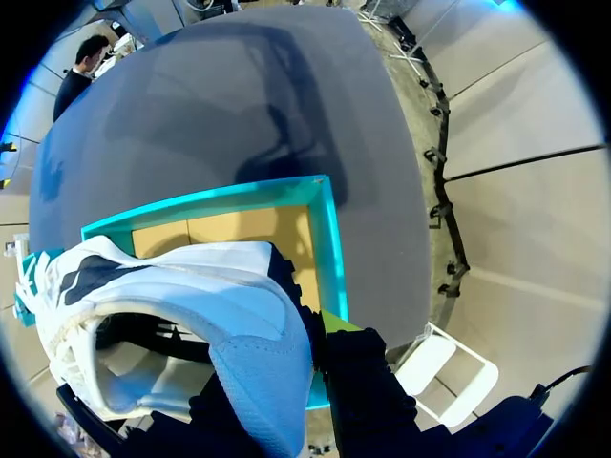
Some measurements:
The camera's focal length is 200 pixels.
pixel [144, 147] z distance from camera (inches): 11.8
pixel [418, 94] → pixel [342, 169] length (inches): 61.7
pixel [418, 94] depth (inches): 45.4
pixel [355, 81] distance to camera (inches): 13.1
